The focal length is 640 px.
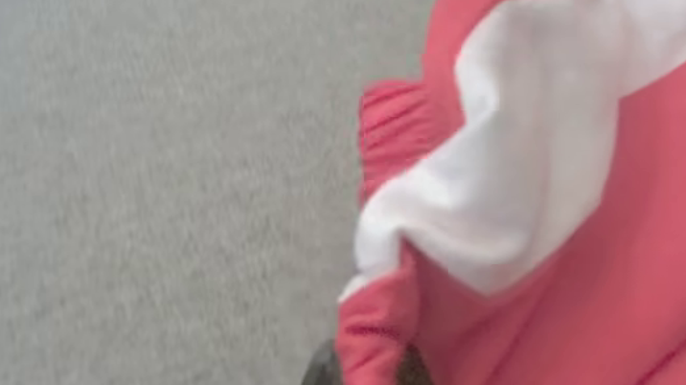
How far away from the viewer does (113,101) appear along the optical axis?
8.52 inches

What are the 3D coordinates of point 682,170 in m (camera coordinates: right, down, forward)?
(0.065, -0.004, 0.123)

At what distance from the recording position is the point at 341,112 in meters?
0.198

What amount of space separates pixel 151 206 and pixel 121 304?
0.107 ft

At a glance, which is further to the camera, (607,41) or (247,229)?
(247,229)

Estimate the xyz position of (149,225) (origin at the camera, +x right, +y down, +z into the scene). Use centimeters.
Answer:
(-5.1, 0.9, 17.2)

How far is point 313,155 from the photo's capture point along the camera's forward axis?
0.185 metres

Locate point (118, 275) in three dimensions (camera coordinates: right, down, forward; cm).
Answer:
(-5.6, 2.1, 16.0)

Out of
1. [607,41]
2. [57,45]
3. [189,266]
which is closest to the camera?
[607,41]

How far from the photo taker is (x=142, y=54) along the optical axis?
23.7 centimetres

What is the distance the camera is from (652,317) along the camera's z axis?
0.107m

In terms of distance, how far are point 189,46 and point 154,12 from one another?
1.43 inches

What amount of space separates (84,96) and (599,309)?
0.588 ft

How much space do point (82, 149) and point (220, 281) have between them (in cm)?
7.3

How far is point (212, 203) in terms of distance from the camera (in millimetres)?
175

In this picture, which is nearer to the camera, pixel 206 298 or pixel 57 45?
pixel 206 298

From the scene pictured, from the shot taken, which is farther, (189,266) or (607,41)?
(189,266)

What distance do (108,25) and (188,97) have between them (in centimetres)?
7.0

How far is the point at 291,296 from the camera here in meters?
0.151

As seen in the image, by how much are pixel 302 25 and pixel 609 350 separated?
0.169 metres

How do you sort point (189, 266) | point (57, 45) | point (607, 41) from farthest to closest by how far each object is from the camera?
point (57, 45) → point (189, 266) → point (607, 41)

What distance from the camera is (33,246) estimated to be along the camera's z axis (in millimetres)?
170

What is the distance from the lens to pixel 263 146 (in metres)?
0.191
